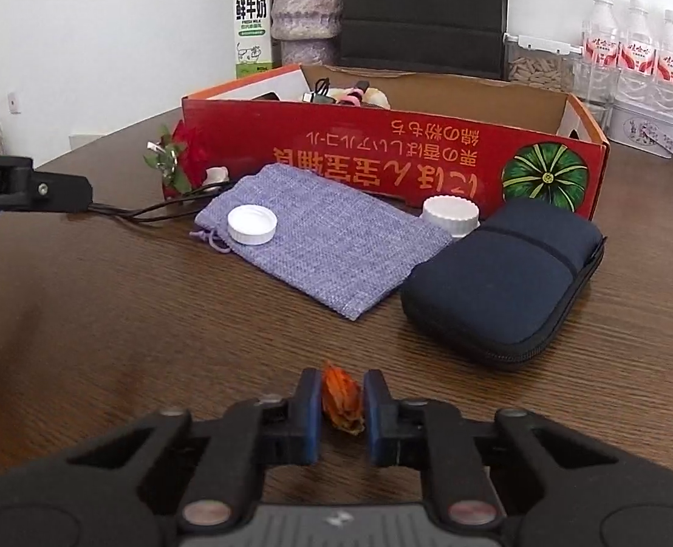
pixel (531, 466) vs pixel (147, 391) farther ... pixel (147, 391)
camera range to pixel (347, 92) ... 38.0 cm
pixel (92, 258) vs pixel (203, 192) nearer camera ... pixel (92, 258)
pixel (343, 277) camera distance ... 24.3 cm
